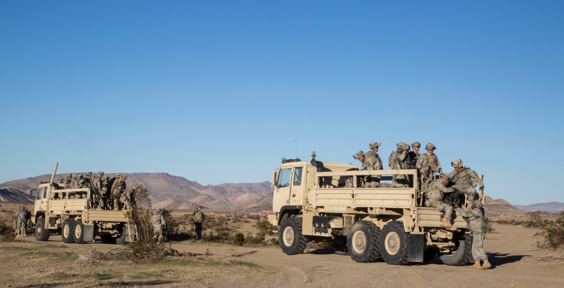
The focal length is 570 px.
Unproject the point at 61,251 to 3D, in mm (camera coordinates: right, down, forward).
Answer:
(-6676, 3265, 17219)

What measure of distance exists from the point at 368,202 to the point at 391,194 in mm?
868

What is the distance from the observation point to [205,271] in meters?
12.3

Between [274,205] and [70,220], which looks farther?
[70,220]

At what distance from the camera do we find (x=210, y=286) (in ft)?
34.3

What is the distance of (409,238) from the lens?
43.3 feet

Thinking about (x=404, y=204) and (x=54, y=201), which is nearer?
(x=404, y=204)

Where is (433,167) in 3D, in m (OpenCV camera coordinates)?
(3.88, 0.60, 14.51)

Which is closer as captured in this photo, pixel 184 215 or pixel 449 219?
pixel 449 219

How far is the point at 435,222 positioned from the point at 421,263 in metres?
1.95

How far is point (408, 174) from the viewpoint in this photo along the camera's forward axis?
14.2 metres

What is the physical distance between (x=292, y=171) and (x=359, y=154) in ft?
8.05

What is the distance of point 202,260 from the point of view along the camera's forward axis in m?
14.2

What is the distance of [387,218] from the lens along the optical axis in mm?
14266

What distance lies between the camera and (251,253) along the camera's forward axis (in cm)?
1767

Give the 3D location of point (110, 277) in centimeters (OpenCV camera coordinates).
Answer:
(-329, 257, 1092)

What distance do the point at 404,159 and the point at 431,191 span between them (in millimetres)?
1593

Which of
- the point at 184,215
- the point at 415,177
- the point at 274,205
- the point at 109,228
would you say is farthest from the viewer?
the point at 184,215

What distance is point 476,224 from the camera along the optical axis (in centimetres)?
1309

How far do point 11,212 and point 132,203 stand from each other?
40006mm

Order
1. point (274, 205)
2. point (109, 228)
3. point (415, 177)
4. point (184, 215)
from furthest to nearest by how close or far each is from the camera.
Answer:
point (184, 215) → point (109, 228) → point (274, 205) → point (415, 177)

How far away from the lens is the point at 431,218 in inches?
516

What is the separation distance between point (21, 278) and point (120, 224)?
1052 centimetres
